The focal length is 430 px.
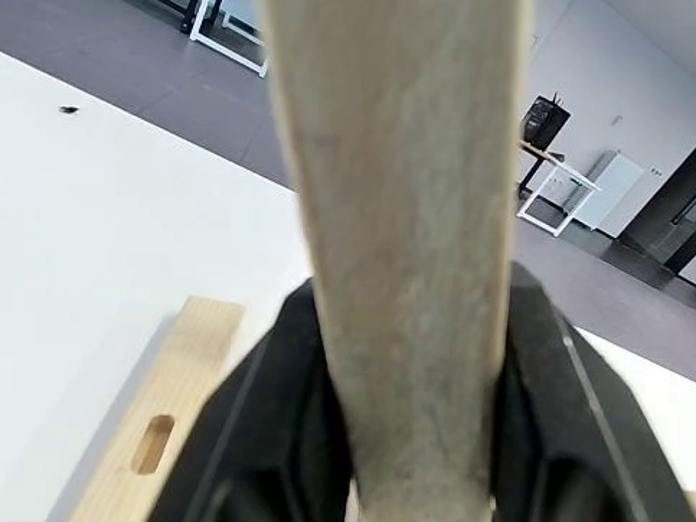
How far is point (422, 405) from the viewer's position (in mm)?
61

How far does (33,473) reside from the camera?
21.6 cm

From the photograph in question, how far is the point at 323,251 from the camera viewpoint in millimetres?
55

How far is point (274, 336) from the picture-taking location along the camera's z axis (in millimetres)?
64

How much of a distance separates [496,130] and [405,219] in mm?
15

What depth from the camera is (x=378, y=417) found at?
0.207 ft

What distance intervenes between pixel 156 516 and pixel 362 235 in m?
0.041

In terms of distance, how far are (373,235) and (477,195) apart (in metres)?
0.014

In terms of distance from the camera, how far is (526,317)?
0.202 ft

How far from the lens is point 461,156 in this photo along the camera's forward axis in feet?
0.168

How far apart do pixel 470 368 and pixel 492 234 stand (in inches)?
0.74

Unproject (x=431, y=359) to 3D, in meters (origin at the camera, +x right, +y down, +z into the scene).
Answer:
(0.011, 0.013, 0.058)

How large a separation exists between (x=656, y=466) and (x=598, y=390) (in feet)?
0.034

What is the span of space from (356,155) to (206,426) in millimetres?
39

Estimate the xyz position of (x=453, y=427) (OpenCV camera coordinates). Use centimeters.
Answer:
(1.5, 2.4, 6.3)

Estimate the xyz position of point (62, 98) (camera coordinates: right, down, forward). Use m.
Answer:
(-0.305, -0.174, 0.490)

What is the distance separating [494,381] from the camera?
5.9 centimetres

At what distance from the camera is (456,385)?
0.060 m
